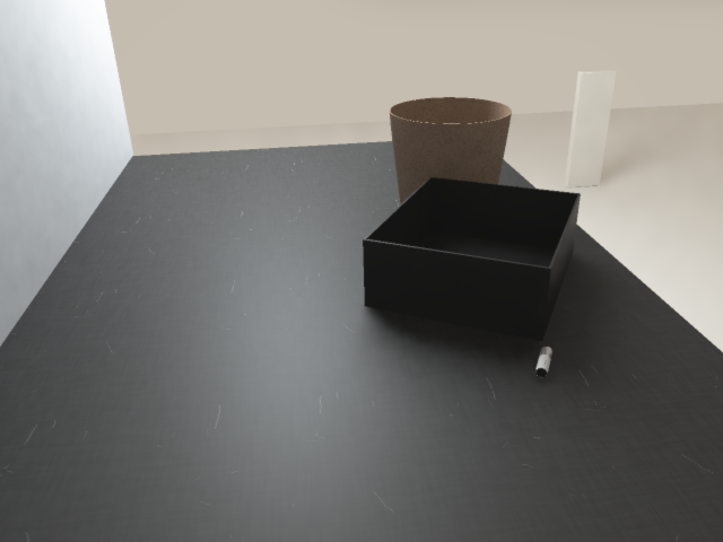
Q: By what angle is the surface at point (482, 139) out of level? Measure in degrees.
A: 84 deg
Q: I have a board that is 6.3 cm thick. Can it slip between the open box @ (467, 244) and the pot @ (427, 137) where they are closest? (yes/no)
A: no
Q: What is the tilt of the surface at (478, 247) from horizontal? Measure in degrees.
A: 0 deg
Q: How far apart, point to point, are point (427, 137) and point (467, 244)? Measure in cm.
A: 20.3 cm
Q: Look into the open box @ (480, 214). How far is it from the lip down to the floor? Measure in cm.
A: 10.4 cm
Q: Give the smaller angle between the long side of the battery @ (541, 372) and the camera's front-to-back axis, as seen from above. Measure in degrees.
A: 23 deg
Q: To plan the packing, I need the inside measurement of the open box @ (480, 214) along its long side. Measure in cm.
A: 29.0 cm
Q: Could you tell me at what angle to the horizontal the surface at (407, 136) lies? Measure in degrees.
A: 84 deg
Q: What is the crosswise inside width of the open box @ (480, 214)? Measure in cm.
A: 25.2 cm
